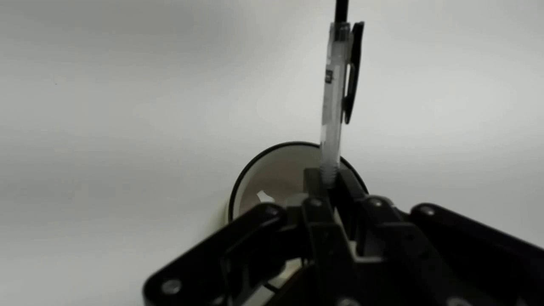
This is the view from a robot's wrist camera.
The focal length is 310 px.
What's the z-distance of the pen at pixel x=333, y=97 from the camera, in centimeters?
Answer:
15.0 centimeters.
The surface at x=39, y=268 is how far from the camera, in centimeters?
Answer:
22.3 centimeters.
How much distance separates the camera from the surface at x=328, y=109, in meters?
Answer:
0.153 meters.
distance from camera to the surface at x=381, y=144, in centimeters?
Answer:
32.3 centimeters.
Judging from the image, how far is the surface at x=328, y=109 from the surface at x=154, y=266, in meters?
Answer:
0.183 meters.
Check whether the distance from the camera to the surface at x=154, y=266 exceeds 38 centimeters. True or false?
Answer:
False.
